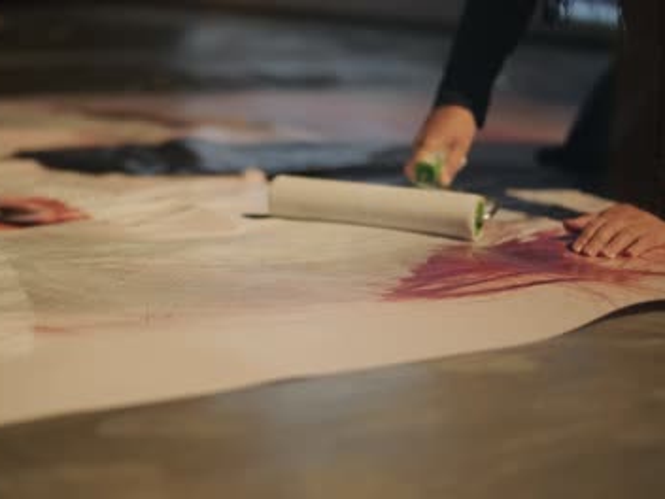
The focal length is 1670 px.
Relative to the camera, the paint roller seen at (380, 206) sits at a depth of 1.80 metres.
